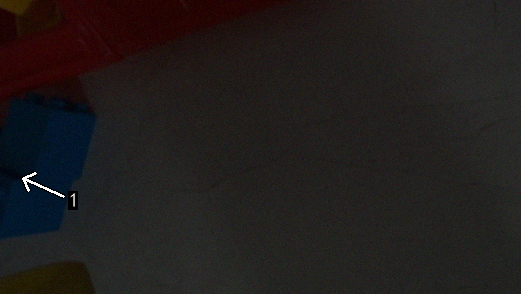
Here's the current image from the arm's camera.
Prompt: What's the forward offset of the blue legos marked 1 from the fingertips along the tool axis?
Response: 14.1 cm

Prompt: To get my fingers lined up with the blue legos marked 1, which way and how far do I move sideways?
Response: 16.1 cm to the left

